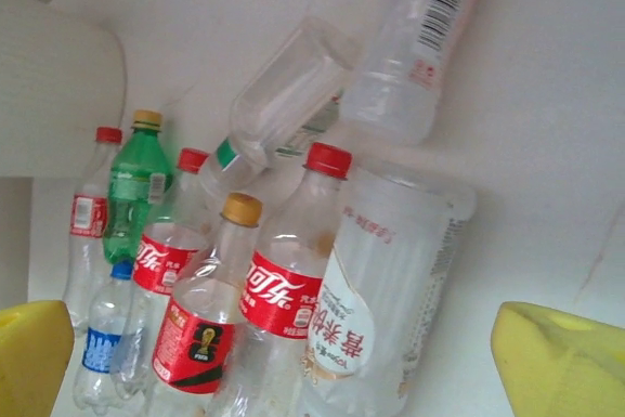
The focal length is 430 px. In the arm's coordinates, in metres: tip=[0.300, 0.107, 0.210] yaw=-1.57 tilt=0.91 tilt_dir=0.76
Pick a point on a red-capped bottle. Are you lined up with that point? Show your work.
Red-capped bottle: pixel (255, 395)
Going straight down, the gripper lands at: (509, 269)
Offset right in the image ≈ -0.155 m
Offset up in the image ≈ -0.093 m
Image right, in the arm's axes = (cos(yaw), sin(yaw)) = (cos(-1.57), sin(-1.57)) = (0.001, -1.000)
Image up, in the arm's axes = (-sin(yaw), cos(yaw)) = (1.000, 0.001)
Move = offset right × image right + offset up × image up = -0.155 × (0.001, -1.000) + (-0.093) × (1.000, 0.001) = (-0.093, 0.155) m
Goal = tip + move = (0.300, 0.107) + (-0.093, 0.155) = (0.207, 0.262) m
Distance to move = √((-0.093)² + 0.155²) = 0.181 m
Lined up (within 0.02 m)? 0.181 ≥ 0.02, so no
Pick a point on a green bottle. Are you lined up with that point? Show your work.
Green bottle: pixel (142, 170)
Going straight down, the gripper lands at: (509, 269)
Offset right in the image ≈ -0.319 m
Offset up in the image ≈ 0.080 m
Image right, in the arm's axes = (cos(yaw), sin(yaw)) = (cos(-1.57), sin(-1.57)) = (0.001, -1.000)
Image up, in the arm's axes = (-sin(yaw), cos(yaw)) = (1.000, 0.001)
Move = offset right × image right + offset up × image up = -0.319 × (0.001, -1.000) + 0.080 × (1.000, 0.001) = (0.080, 0.319) m
Goal = tip + move = (0.300, 0.107) + (0.080, 0.319) = (0.380, 0.426) m
Distance to move = √(0.080² + 0.319²) = 0.329 m
Lined up (within 0.02 m)? 0.329 ≥ 0.02, so no
